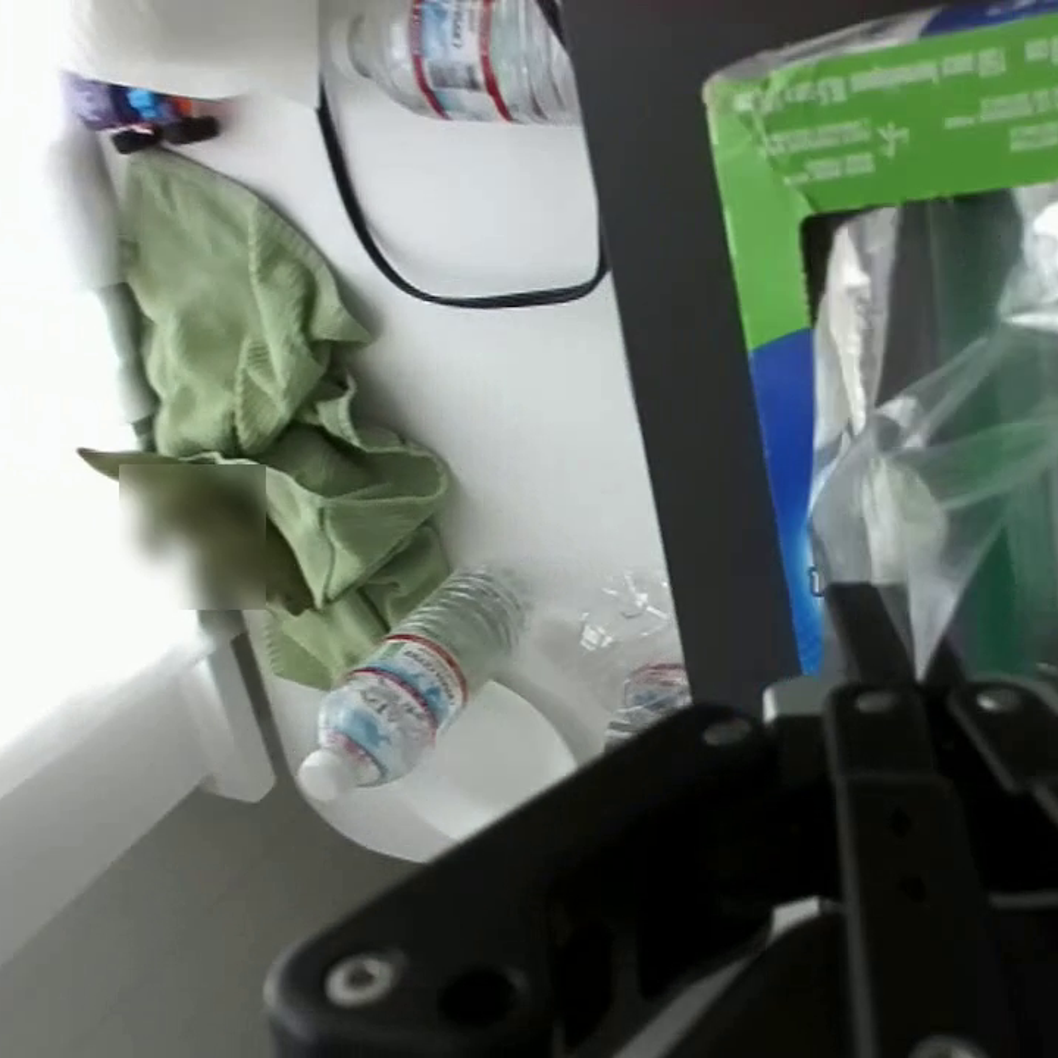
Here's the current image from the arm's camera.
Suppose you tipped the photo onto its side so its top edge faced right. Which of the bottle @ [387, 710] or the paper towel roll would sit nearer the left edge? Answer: The bottle.
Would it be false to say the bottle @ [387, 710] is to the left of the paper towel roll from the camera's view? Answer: Yes.
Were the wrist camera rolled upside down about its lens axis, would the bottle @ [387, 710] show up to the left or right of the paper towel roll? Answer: Left.
